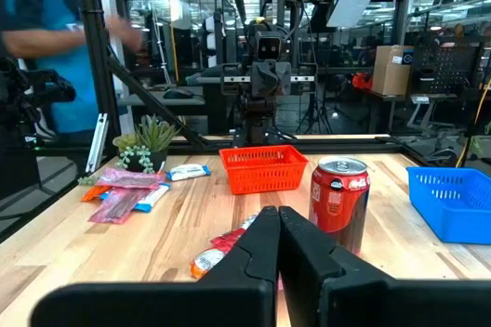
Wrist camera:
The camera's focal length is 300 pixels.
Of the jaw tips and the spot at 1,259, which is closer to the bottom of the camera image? the spot at 1,259
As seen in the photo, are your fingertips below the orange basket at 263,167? yes
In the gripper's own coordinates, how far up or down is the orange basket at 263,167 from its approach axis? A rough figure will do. 5 in down
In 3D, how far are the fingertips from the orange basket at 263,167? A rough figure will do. 17 in
